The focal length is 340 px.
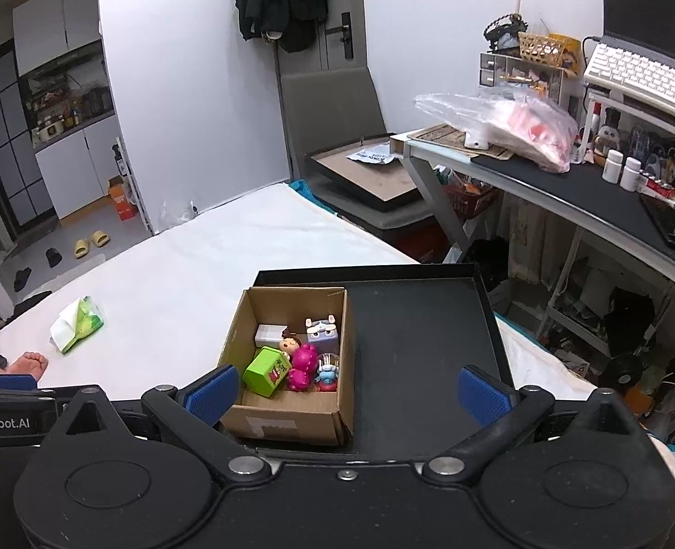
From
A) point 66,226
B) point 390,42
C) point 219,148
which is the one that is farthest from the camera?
point 66,226

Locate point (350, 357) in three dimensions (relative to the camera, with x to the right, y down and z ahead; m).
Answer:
(0.018, 0.114, 0.463)

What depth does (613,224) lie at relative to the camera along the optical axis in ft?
1.127

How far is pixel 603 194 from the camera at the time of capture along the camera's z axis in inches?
16.11

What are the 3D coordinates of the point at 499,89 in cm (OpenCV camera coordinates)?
(32.4, -37.8, 56.1)

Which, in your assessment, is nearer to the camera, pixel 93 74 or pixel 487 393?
pixel 487 393

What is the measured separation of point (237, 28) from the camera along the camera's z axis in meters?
1.415

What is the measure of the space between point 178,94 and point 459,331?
1.708m

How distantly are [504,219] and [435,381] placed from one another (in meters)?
0.744

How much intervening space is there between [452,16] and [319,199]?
0.729 metres

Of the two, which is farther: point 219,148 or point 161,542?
point 219,148

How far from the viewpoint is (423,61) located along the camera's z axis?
958mm

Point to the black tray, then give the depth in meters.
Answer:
[420,330], 0.535 meters

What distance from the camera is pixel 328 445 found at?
1.273 ft

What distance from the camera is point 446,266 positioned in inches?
23.79

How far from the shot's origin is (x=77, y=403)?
66mm

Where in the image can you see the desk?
(566, 188)

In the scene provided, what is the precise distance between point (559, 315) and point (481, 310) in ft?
1.292

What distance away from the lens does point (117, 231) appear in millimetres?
1949
